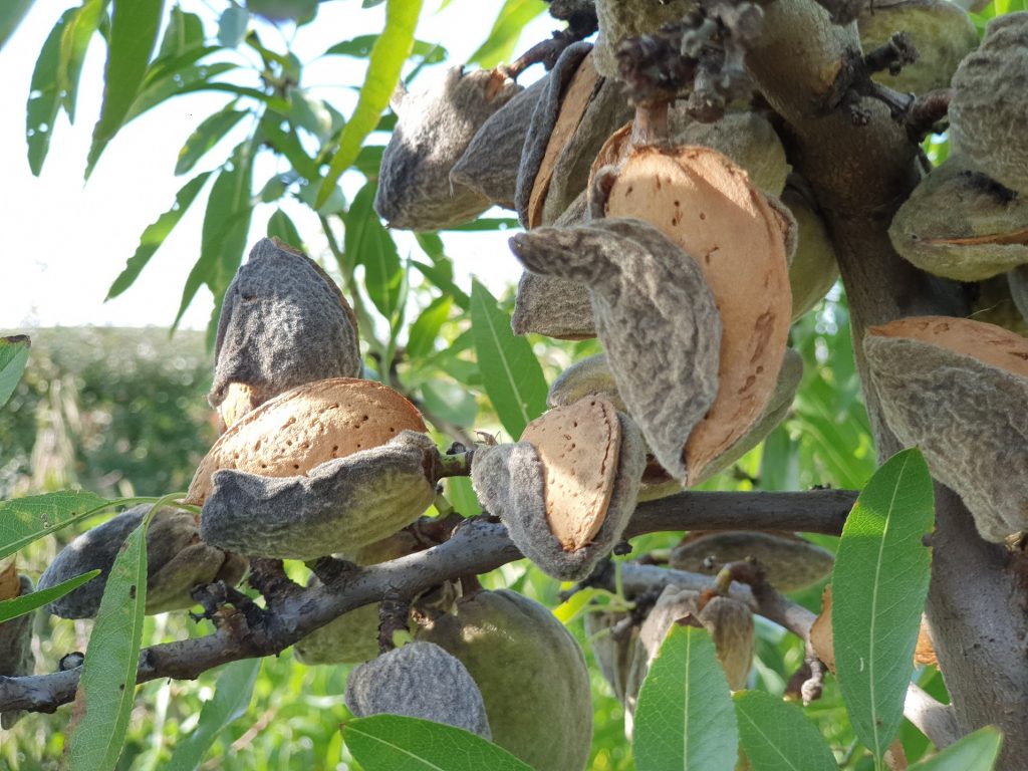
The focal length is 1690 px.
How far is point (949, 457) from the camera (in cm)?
21.5
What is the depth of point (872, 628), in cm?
21.6
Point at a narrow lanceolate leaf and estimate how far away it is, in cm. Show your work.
Pixel: (881, 596)
Opposite edges: (865, 744), (903, 452)
Size in the image = √((903 - 865)² + (744 - 452)²) = 294 px
Actual size ≈ 3.8 cm
Distance from the camera = focal length × actual size / size in the image = 1690 × 3.8 / 294 = 21.8 cm
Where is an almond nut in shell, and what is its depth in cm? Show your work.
Pixel: (729, 272)
Opposite edges: (692, 149), (747, 430)
Size in the image = √((747 - 692)² + (430 - 149)²) = 286 px
Actual size ≈ 3.1 cm
Distance from the camera = focal length × actual size / size in the image = 1690 × 3.1 / 286 = 18.3 cm
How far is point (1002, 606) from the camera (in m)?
0.232
